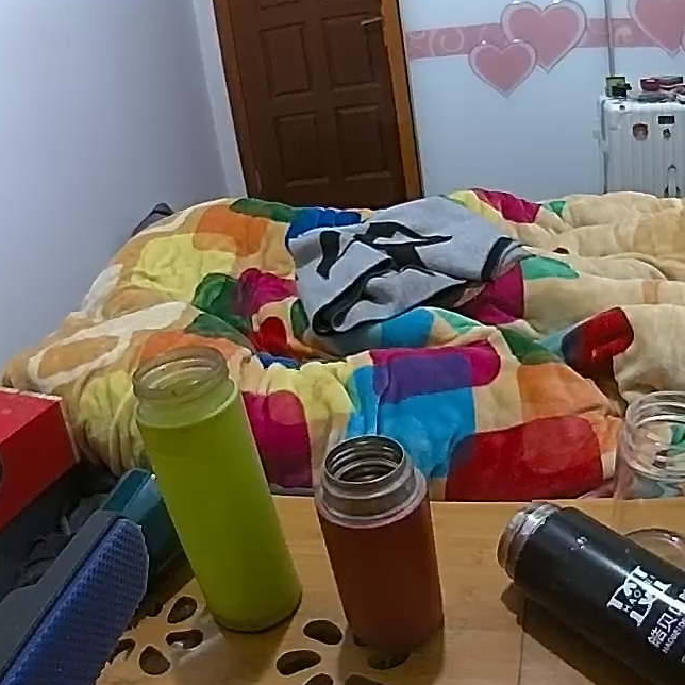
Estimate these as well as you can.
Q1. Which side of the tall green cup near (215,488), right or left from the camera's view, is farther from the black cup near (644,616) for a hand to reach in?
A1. Left.

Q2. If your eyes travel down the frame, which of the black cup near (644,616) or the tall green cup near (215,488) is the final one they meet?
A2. The black cup.

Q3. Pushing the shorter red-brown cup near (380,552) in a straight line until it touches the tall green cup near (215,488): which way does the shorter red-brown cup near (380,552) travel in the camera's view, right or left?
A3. Left.

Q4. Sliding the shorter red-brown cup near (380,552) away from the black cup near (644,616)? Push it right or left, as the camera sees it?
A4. Left.

